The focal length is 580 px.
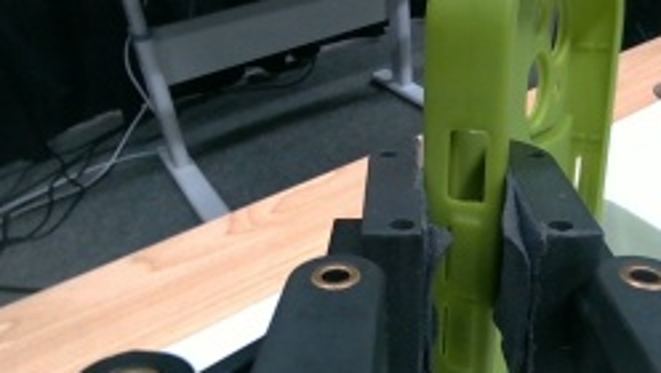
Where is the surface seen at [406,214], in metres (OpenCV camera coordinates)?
(0.012, 0.004, 0.087)

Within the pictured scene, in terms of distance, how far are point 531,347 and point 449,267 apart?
0.022 meters

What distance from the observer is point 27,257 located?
1484 mm

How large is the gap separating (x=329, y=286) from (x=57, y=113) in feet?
6.409

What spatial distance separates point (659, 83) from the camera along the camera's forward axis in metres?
0.438

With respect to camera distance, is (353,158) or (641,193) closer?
(641,193)

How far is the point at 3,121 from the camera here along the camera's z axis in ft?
5.838

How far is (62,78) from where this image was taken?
1810 mm

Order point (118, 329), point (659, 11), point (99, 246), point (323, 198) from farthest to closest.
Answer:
point (99, 246) > point (659, 11) > point (323, 198) > point (118, 329)

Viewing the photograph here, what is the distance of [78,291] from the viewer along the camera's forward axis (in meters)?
0.319

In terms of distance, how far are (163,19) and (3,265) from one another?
0.777 m

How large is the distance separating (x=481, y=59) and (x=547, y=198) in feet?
0.080

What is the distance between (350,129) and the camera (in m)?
1.774

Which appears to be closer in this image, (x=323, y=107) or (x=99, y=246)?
(x=99, y=246)

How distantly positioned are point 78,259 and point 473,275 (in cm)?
149.6

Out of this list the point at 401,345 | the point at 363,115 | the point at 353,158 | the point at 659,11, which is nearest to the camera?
the point at 401,345

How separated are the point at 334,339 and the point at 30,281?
4.971ft

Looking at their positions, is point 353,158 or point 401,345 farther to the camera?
point 353,158

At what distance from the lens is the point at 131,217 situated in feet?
5.153

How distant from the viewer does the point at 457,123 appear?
0.096m

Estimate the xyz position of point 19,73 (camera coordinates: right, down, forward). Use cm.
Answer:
(-84.2, -30.9, 174.6)

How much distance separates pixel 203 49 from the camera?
5.371 feet

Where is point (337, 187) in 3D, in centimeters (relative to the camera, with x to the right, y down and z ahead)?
(0.6, 0.1, 37.0)
